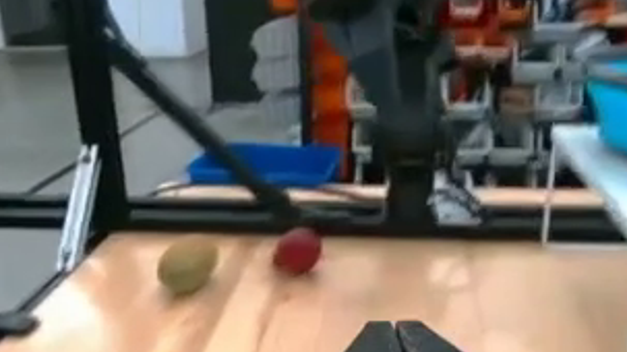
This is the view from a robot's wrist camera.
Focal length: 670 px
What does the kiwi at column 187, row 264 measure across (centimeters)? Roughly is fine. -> 5 cm
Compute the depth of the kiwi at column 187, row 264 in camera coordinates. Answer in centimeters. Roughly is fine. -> 65 cm
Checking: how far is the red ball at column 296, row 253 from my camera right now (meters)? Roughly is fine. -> 0.68 m
